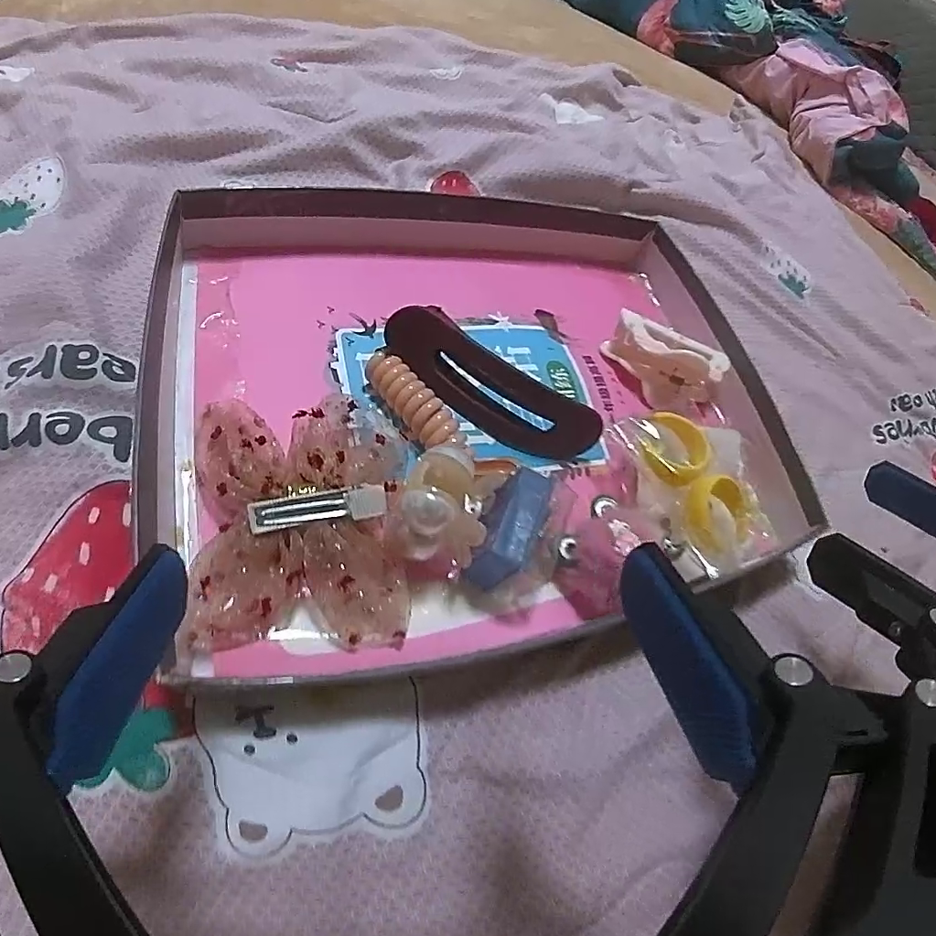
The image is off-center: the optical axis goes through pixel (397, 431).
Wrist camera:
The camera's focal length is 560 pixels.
- position of the dark maroon clip wrt camera, x right, y down, z forward, units millimetres?
= (10, -29, 252)
